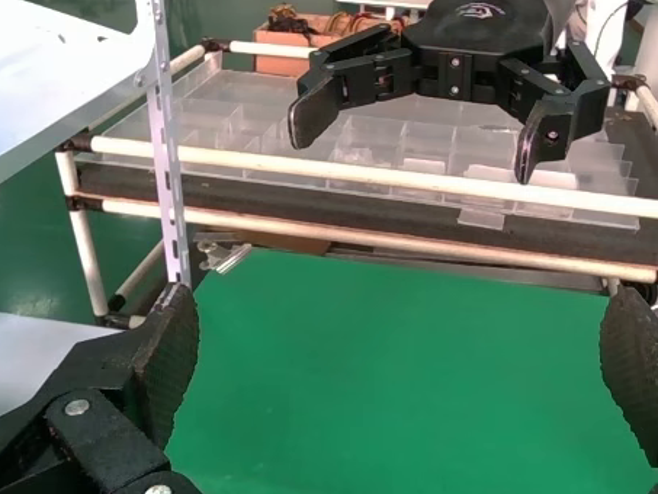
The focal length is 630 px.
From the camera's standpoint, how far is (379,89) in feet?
1.095

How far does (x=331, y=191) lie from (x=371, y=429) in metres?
0.578

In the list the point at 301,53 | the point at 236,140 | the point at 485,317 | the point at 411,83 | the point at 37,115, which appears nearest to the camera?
the point at 411,83

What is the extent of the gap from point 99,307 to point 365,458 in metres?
0.924

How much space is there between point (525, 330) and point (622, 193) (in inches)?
15.95

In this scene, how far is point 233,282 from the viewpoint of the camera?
81.7cm

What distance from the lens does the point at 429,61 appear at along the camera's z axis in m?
0.333

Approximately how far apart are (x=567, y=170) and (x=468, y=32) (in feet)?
2.714

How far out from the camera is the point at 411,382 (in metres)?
0.668

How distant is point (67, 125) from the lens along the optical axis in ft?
1.746

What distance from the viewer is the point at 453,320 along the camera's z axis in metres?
0.761

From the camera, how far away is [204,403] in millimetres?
636

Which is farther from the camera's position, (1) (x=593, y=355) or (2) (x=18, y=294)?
(2) (x=18, y=294)

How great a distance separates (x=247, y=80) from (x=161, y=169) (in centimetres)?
84.2

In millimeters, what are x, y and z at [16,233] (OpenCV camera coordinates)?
(-1171, -49, 2451)

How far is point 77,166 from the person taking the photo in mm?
1189

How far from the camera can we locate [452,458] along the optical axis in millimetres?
581

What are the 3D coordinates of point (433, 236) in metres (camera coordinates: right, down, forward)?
(0.173, -0.017, 1.033)

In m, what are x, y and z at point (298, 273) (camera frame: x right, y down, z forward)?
(-0.039, 0.036, 0.837)

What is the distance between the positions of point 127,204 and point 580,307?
0.791 metres

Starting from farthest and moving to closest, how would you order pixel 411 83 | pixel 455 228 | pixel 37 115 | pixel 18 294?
pixel 18 294, pixel 455 228, pixel 37 115, pixel 411 83

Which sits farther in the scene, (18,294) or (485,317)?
(18,294)
